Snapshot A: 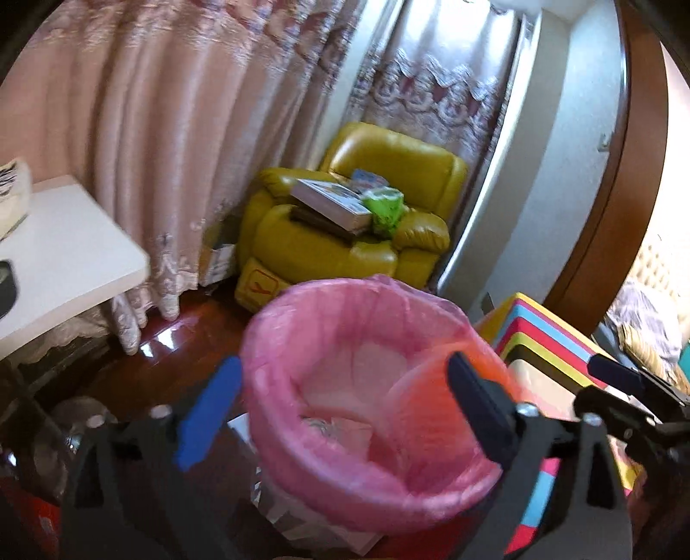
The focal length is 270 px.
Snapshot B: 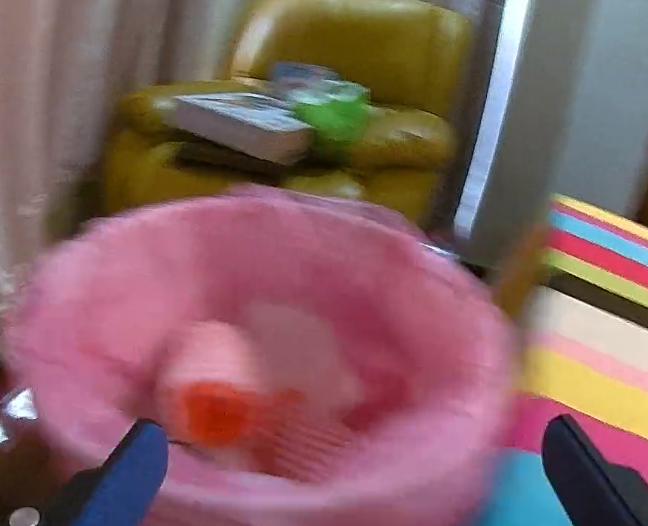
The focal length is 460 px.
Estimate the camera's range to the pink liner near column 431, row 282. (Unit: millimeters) About 256 millimetres from the camera.
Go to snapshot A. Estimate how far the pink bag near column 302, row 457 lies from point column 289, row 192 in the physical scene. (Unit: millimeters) Straight line: 1077 millimetres.
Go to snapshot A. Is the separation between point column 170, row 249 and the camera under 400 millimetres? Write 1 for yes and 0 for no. 0
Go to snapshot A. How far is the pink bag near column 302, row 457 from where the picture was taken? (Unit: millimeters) 117 millimetres.
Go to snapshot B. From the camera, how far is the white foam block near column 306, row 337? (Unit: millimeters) The depth is 333 millimetres.
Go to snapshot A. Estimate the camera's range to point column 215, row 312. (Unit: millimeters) About 1143 millimetres from the camera.
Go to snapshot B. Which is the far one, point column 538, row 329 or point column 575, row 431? It's point column 538, row 329.
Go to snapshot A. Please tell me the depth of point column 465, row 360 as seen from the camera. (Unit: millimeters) Approximately 99 millimetres.
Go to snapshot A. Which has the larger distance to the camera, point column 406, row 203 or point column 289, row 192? The farther one is point column 406, row 203.
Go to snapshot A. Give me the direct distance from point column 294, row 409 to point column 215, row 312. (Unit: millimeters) Estimated: 1152 millimetres.
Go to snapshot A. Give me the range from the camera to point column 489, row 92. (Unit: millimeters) It's 1227 millimetres away.
